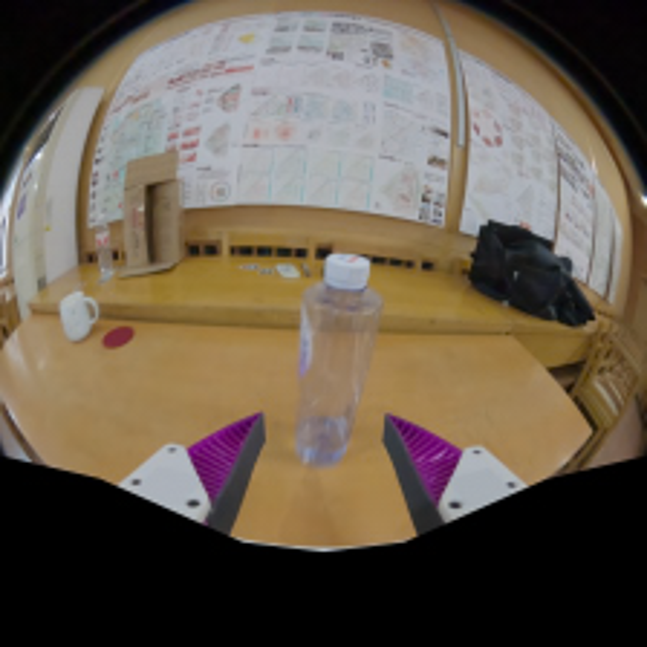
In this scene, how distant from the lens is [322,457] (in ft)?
0.830

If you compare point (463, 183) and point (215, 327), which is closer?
point (215, 327)

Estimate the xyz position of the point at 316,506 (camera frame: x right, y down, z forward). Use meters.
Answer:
(-0.008, 0.195, 0.215)

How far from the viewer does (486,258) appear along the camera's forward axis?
74.1cm

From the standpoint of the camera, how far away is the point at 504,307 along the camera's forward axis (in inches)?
28.04

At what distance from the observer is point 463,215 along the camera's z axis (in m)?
0.901

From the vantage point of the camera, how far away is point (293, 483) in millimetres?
239

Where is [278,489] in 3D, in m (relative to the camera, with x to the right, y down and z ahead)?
(-0.049, 0.183, 0.229)

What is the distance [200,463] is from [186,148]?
1.066 m

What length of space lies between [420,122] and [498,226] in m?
0.521

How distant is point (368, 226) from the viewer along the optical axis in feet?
3.044

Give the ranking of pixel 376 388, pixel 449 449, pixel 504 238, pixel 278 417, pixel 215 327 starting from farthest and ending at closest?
pixel 504 238 → pixel 215 327 → pixel 376 388 → pixel 278 417 → pixel 449 449

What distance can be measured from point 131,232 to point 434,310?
3.226ft

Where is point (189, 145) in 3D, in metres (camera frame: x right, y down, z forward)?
(-0.523, -0.686, 0.684)

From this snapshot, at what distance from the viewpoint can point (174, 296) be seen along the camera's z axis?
52.4 cm

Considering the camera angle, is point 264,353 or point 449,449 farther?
point 264,353

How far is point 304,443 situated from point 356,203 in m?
0.857

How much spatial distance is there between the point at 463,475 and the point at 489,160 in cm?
130.3

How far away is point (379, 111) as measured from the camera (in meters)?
0.689

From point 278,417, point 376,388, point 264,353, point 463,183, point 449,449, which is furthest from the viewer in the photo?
point 463,183

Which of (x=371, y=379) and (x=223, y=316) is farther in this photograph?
(x=223, y=316)

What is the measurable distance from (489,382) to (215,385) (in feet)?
1.679

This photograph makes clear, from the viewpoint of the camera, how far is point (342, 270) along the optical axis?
17.4 cm
